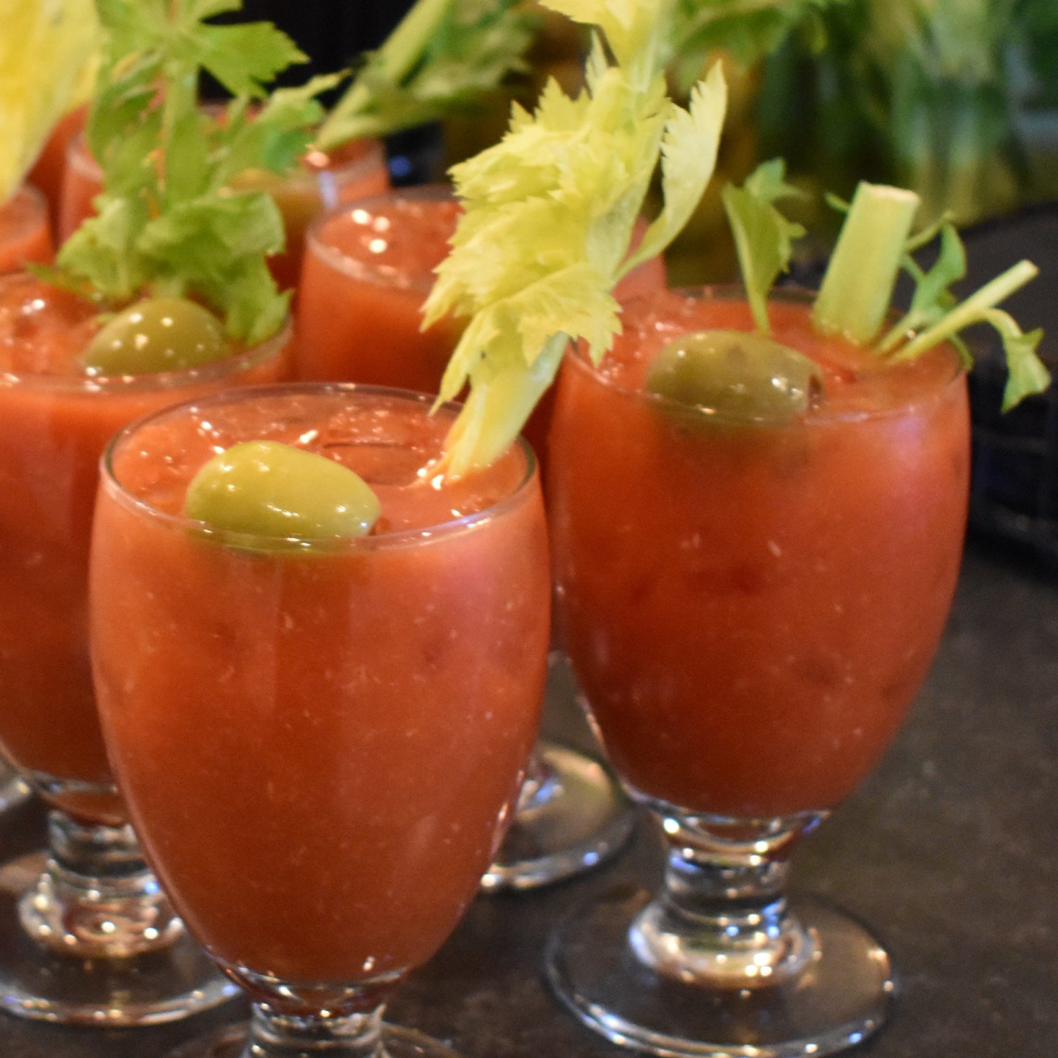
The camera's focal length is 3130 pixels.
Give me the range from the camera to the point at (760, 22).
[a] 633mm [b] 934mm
a
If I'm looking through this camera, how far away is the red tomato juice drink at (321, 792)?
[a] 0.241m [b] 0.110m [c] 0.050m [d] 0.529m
d
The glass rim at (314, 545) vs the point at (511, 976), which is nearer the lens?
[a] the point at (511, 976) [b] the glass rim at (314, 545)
b
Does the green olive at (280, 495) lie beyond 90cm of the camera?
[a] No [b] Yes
a
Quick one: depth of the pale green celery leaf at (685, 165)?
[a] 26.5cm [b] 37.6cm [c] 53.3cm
c
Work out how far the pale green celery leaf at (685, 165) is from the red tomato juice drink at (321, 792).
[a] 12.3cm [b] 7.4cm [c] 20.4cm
a
